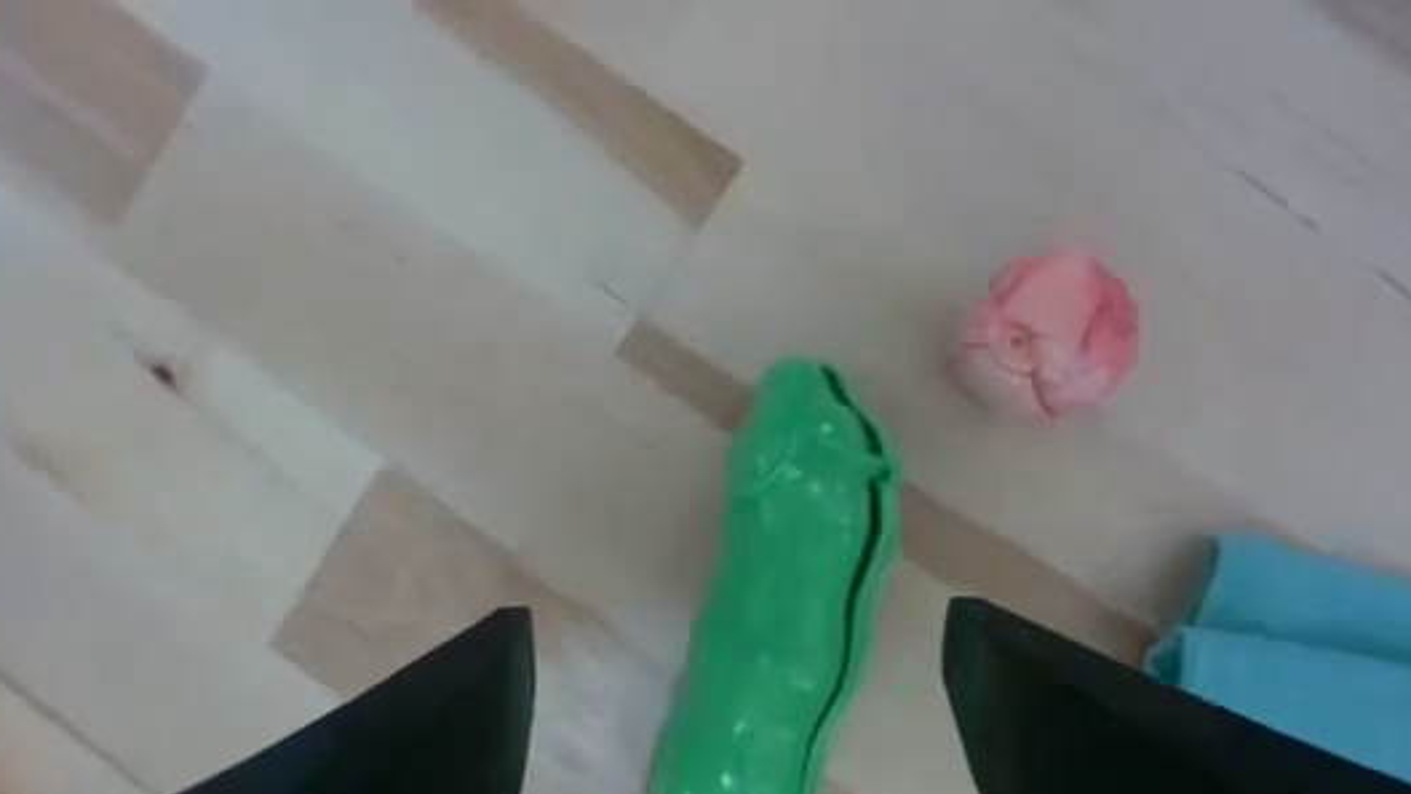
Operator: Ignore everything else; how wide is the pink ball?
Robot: I'd say 1.0 inches.
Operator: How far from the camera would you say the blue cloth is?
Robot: About 5.5 inches from the camera.
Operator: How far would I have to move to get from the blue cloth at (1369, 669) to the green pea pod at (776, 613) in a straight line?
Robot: Approximately 3.9 inches.
